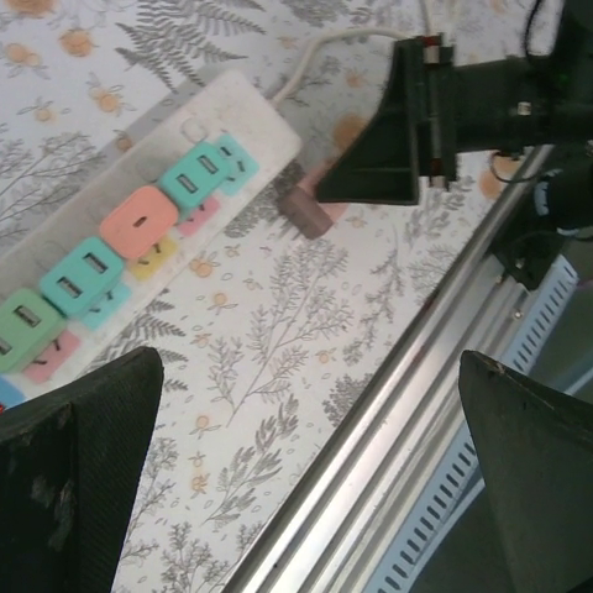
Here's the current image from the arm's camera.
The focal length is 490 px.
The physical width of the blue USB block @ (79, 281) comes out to 2.7cm.
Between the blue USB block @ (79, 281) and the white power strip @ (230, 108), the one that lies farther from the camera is the white power strip.
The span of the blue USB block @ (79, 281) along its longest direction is 4.0cm.
